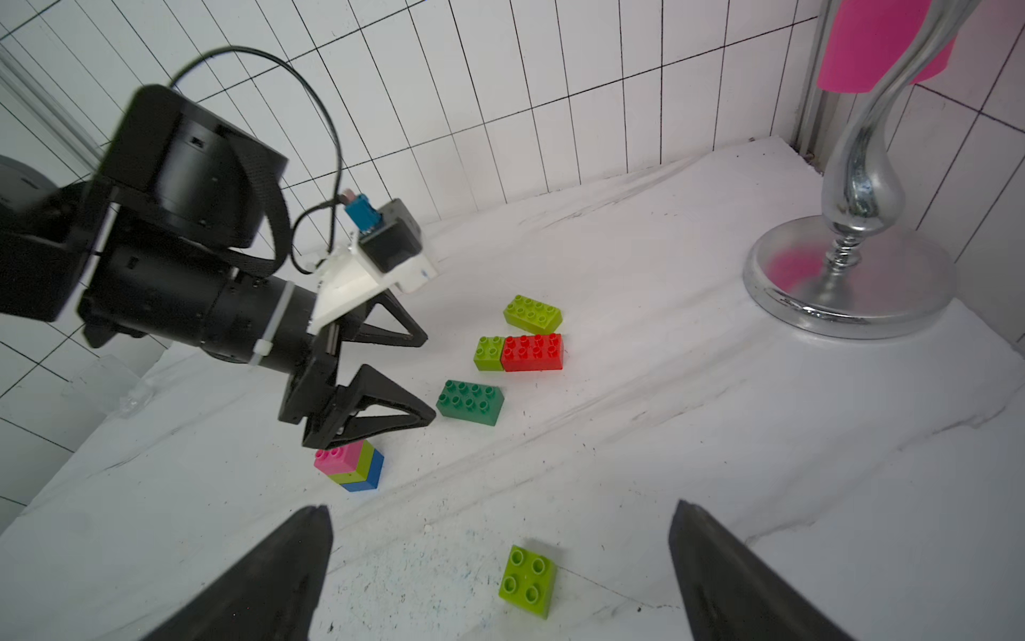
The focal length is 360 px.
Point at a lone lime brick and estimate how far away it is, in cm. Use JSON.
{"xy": [527, 580], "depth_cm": 25.1}
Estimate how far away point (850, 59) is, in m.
0.31
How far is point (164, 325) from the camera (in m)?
0.21
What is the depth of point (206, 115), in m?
0.19
